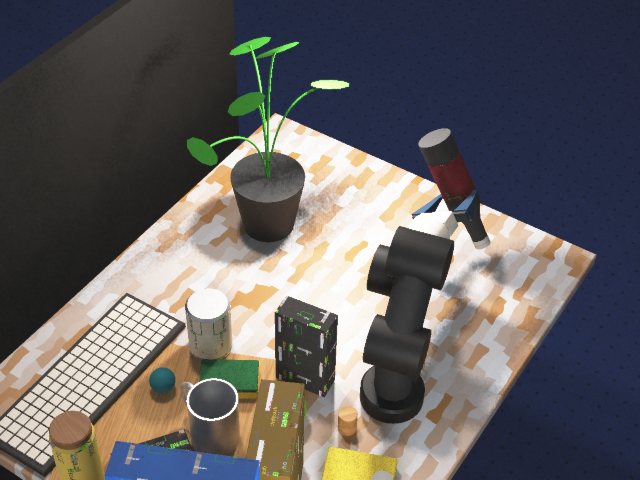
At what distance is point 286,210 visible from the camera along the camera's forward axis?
1.984 m

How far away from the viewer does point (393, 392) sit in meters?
1.743

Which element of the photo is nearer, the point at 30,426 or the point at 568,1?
the point at 30,426

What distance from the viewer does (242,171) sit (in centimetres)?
200.2

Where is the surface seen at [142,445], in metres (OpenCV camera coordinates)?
(-0.224, 0.260, 1.385)

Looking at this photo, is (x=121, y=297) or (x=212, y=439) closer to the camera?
(x=212, y=439)

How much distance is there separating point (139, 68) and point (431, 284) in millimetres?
725

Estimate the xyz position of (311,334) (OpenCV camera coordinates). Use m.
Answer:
(-0.013, 0.147, 1.702)

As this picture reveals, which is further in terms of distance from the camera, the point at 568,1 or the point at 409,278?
the point at 568,1

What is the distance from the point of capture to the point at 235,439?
171.4 cm

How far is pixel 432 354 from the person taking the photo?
1871 millimetres

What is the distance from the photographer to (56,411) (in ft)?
5.753

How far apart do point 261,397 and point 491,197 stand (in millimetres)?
1810

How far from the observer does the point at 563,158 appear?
3.348m

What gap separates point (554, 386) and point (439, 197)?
0.985 metres

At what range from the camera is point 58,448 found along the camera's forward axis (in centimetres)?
157.2

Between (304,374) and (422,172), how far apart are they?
5.253ft
